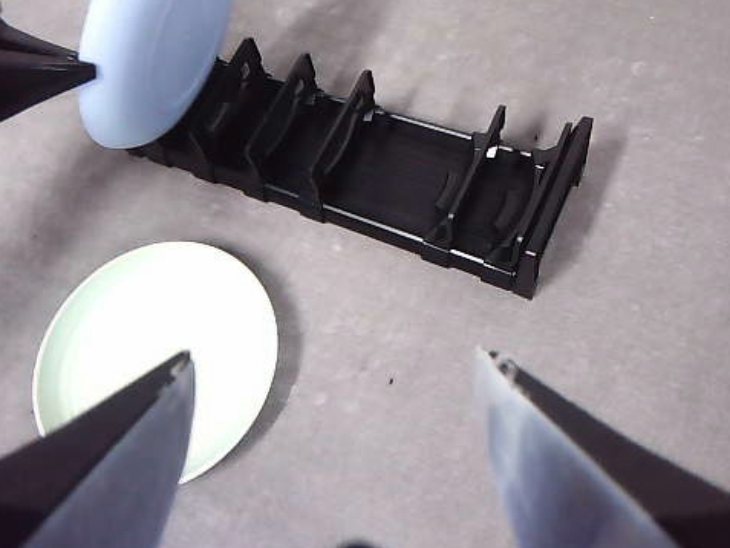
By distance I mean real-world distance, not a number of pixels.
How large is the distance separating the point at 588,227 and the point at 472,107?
0.149 meters

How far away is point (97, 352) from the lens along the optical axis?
1.876 ft

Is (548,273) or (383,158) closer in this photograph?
(548,273)

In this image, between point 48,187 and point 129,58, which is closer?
point 129,58

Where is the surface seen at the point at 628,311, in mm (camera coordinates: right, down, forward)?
(192, 27, 513)

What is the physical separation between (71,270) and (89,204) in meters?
0.066

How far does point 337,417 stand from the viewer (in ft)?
1.706

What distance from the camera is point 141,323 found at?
57.9cm

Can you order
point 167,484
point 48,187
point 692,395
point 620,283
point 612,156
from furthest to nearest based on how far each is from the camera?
1. point 48,187
2. point 612,156
3. point 620,283
4. point 692,395
5. point 167,484

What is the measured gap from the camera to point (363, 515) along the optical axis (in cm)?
49.1

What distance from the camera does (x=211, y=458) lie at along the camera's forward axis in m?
0.514

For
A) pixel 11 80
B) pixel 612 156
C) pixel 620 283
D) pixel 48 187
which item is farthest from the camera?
pixel 48 187

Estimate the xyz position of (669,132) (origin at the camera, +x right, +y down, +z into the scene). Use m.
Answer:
(0.246, -0.115, 0.561)

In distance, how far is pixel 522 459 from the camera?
114 mm

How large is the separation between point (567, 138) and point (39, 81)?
1.176 feet

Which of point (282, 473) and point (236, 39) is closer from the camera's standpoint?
point (282, 473)

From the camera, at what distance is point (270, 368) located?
53.4 centimetres

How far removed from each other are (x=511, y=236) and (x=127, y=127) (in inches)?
11.54

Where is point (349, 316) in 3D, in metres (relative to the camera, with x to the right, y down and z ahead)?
(-0.012, 0.033, 0.550)

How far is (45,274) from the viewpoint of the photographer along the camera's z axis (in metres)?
0.613

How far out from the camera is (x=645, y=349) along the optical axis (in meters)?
0.500

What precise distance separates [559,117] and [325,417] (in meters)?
0.316

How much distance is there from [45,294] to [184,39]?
0.878ft
